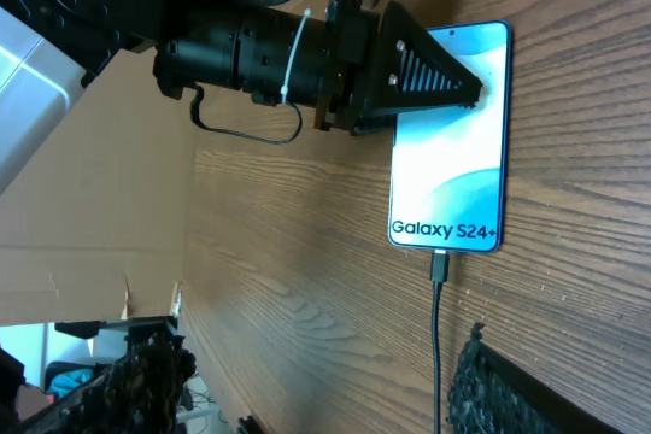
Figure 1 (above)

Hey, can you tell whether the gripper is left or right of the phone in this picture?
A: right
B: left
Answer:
B: left
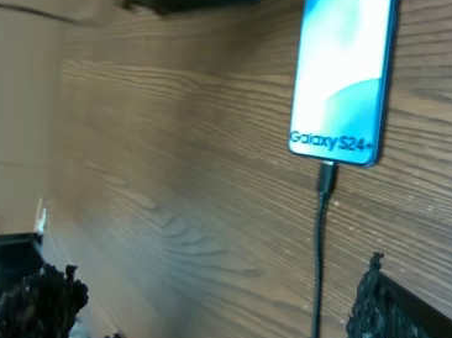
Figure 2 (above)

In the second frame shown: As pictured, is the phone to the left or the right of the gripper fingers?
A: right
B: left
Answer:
A: right
